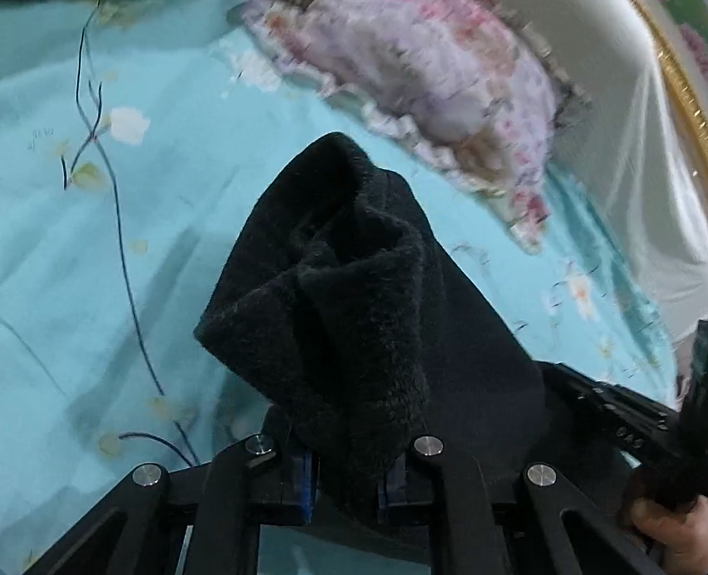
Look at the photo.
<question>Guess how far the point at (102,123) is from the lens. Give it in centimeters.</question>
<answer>14.7 centimeters</answer>
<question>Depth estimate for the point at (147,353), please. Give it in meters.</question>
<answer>0.125 meters</answer>
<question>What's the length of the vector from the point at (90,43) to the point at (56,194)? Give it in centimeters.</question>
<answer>12.5 centimeters</answer>
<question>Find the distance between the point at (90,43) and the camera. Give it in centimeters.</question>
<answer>15.2 centimeters</answer>
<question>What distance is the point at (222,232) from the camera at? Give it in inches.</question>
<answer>6.9 inches</answer>
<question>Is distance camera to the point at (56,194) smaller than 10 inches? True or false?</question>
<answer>true</answer>
